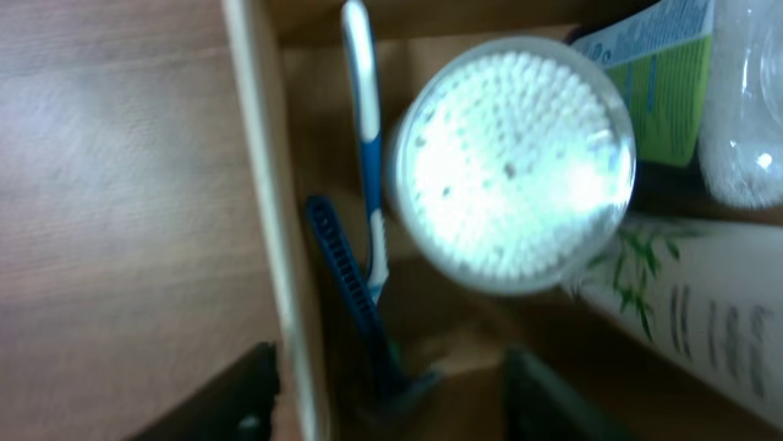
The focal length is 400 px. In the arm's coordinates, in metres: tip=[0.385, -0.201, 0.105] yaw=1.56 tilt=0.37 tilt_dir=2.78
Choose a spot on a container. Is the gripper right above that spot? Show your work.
Container: pixel (453, 326)
Going straight down, the gripper lands at: (365, 273)
Gap right in the image: about 0.049 m
Gap up in the image: about -0.037 m
Image right, in the arm's axes = (cos(yaw), sin(yaw)) = (cos(1.56), sin(1.56)) = (0.011, 1.000)
Image up, in the arm's axes = (-sin(yaw), cos(yaw)) = (-1.000, 0.011)
Move = gap right * image right + gap up * image up = 0.049 * (0.011, 1.000) + (-0.037) * (-1.000, 0.011) = (0.038, 0.049) m
Target = tip + move = (0.385, -0.201) + (0.038, 0.049) = (0.423, -0.152) m
Length of the move = sqrt(0.038^2 + 0.049^2) = 0.062 m
Lined up (within 0.02 m)? 0.062 >= 0.02, so no
